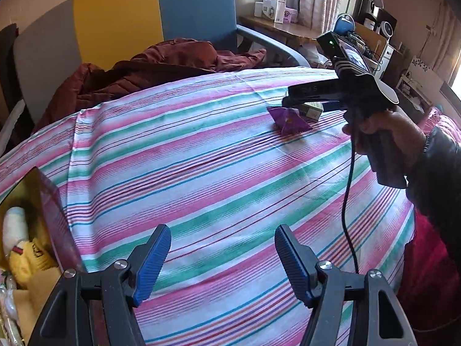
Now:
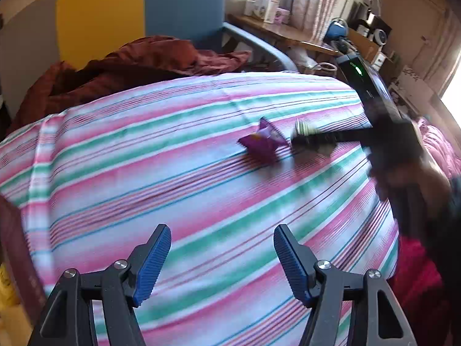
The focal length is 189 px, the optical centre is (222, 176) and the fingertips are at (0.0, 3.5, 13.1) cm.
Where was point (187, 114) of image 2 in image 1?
[217, 103]
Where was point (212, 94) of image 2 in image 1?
[237, 86]
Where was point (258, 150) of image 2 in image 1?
[284, 129]
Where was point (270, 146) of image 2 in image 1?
[294, 124]
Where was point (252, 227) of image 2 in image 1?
[283, 190]
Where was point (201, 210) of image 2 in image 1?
[238, 176]
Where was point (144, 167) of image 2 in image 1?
[186, 143]
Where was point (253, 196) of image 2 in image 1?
[283, 165]
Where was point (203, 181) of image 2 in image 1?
[239, 153]
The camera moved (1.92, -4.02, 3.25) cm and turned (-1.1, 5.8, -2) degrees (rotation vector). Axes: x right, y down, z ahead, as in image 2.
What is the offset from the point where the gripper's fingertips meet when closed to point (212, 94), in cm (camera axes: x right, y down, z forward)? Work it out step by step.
In image 1: (237, 86)
Lens distortion: too large to triangulate
Depth ≈ 31.6 cm
Right of the camera ≈ -1.8 cm
Down from the camera ≈ -14.6 cm
From the fingertips = (right, down, depth) - fingertips = (-1.8, -14.6, 31.6) - (0.0, 3.5, 13.1) = (-1.8, -18.1, 18.5) cm
If I closed now, would that point be between the fingertips? no
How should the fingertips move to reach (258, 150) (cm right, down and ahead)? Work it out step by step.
In image 1: (284, 129)
Lens distortion: too large to triangulate
Depth ≈ 24.6 cm
Right of the camera = (x - centre x) * depth / focal length = (258 - 222) * 24.6 / 189 = 4.7 cm
Down from the camera = (y - centre y) * depth / focal length = (150 - 176) * 24.6 / 189 = -3.4 cm
From the fingertips = (right, down, depth) - fingertips = (4.7, -3.4, 24.6) - (0.0, 3.5, 13.1) = (4.7, -6.9, 11.5) cm
If I closed now, would that point be between the fingertips? no
